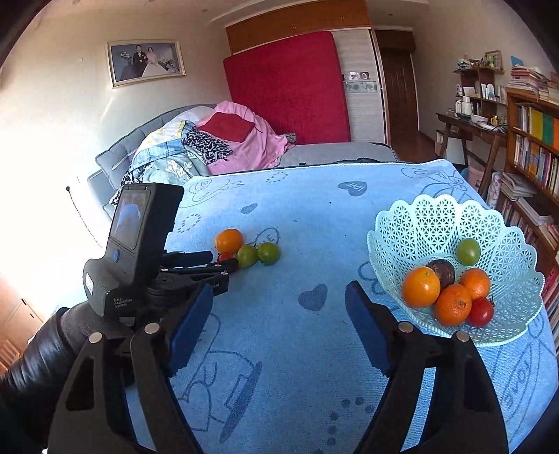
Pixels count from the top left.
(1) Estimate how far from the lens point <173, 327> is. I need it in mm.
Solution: About 73 mm
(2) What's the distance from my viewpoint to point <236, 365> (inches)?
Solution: About 6.9 in
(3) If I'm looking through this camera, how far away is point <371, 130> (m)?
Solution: About 2.833 m
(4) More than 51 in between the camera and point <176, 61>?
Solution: Yes
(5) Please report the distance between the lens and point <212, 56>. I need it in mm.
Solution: About 2438 mm
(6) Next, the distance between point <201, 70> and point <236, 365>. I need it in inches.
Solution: About 133.6 in
